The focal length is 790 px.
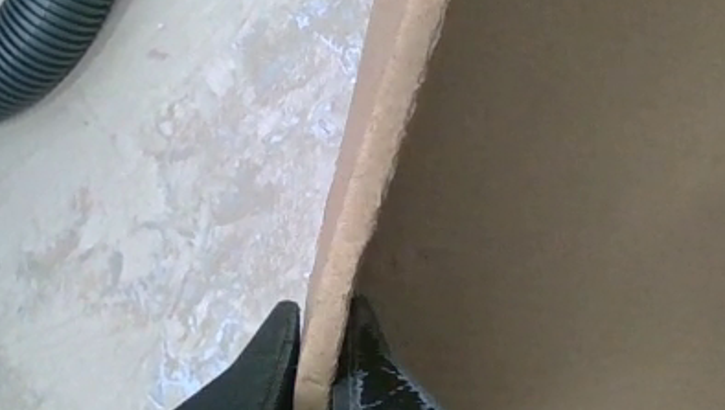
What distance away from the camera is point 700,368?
0.181 meters

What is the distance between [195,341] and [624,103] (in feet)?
0.878

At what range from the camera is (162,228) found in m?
0.399

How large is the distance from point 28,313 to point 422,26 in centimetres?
40.7

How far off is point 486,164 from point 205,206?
0.241 m

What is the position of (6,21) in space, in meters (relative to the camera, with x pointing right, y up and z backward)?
(-0.184, 0.095, -0.404)

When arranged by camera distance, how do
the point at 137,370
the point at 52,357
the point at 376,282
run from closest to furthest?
1. the point at 376,282
2. the point at 137,370
3. the point at 52,357

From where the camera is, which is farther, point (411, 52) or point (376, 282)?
point (376, 282)

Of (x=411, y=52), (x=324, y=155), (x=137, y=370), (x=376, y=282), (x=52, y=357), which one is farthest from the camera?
(x=52, y=357)

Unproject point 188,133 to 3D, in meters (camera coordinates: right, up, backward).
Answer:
(-0.087, 0.036, -0.394)

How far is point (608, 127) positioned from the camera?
17.2 cm

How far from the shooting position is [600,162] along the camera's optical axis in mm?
173

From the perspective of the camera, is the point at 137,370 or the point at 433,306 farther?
the point at 137,370

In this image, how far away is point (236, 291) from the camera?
0.375 meters

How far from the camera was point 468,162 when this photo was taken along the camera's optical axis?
168 mm

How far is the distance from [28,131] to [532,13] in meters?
0.362

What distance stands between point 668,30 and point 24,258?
15.03 inches

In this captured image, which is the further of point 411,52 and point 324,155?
point 324,155

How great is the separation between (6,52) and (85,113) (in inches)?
1.96

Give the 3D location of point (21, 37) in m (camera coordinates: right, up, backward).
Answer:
(-0.176, 0.086, -0.404)

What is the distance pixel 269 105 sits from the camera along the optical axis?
0.371m

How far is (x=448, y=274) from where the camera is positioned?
170 mm

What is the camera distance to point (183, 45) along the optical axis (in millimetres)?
399
